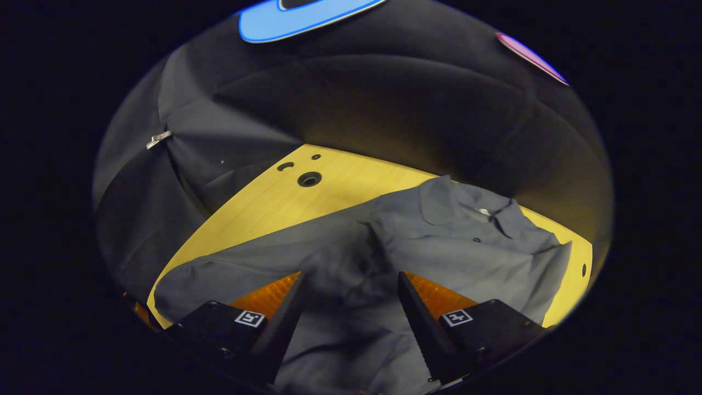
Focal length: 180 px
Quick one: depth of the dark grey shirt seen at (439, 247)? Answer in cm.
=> approx. 22.7 cm
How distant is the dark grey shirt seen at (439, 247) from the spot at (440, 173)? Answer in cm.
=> approx. 18.9 cm
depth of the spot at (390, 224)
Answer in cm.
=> approx. 25.3 cm
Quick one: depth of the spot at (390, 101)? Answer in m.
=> approx. 0.223 m
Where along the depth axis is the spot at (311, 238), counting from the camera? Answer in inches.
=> approx. 9.7 in
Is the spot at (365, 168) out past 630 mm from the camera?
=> no
